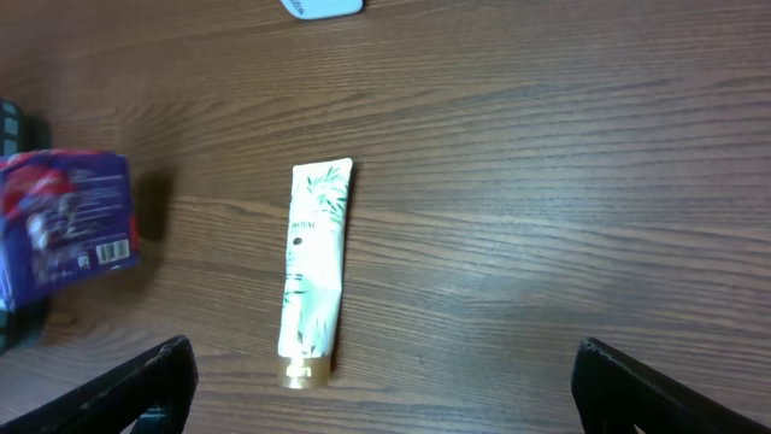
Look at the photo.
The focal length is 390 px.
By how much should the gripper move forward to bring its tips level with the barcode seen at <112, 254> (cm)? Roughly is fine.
26cm

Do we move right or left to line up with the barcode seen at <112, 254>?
Left

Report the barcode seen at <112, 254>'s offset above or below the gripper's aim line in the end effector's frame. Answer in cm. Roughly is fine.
Down 13cm

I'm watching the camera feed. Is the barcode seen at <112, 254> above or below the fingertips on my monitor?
Above

